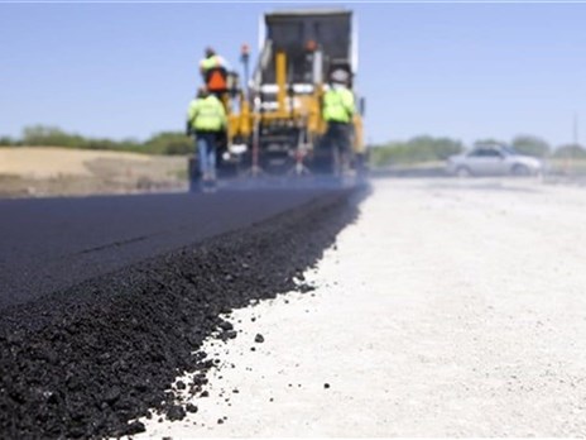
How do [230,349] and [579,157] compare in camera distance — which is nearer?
[230,349]

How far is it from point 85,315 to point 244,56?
17.6 metres

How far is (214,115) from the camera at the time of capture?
71.0 ft

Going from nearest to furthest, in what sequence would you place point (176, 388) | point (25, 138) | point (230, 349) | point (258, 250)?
point (176, 388)
point (230, 349)
point (258, 250)
point (25, 138)

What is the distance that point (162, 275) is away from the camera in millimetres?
6486

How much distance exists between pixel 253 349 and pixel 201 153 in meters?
17.0

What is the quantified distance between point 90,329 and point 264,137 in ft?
59.8

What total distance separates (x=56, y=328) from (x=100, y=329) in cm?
35

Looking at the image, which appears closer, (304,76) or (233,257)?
(233,257)

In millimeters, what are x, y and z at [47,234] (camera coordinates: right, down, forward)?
(-2429, 144, 10151)

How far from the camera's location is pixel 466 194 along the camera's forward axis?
26.5 meters

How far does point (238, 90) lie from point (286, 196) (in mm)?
4584

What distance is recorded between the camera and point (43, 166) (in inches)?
1316

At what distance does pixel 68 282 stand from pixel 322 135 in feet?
56.9

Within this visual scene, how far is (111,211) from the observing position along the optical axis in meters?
13.9

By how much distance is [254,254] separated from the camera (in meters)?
8.94

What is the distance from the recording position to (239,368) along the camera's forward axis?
17.1ft

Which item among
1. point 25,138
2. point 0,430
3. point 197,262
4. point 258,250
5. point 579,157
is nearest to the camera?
point 0,430

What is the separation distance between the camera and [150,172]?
122ft

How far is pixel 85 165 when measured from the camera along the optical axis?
117 feet

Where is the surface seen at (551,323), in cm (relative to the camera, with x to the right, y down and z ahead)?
(168, 67, 671)

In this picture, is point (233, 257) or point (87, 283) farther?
point (233, 257)

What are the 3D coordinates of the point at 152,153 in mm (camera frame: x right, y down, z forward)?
(-6931, -3264, 50575)
